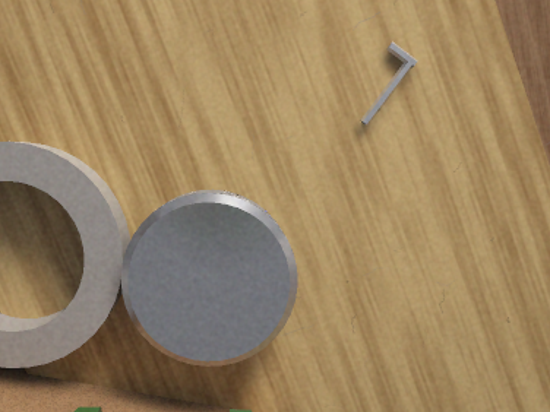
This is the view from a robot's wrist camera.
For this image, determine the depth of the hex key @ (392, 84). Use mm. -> 314 mm.
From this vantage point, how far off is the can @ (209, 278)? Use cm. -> 28.5 cm.
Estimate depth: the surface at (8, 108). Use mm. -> 306 mm.
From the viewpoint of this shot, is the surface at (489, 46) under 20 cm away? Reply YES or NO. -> NO.
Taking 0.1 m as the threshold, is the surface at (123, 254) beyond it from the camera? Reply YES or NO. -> YES.
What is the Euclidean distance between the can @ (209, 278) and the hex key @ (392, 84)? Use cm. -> 13.3 cm.
